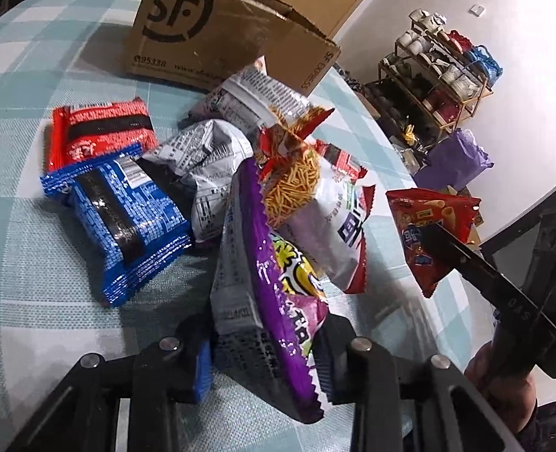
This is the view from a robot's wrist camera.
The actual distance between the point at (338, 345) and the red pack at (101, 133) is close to 7.0 inches.
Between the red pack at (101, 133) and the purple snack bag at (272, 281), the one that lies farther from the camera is the red pack.
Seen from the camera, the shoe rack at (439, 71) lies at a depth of 55.2 inches.
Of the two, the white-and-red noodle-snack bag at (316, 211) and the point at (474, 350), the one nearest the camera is the white-and-red noodle-snack bag at (316, 211).
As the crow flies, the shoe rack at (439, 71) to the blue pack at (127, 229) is 81.4 inches.
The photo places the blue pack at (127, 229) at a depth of 4.8 inches.
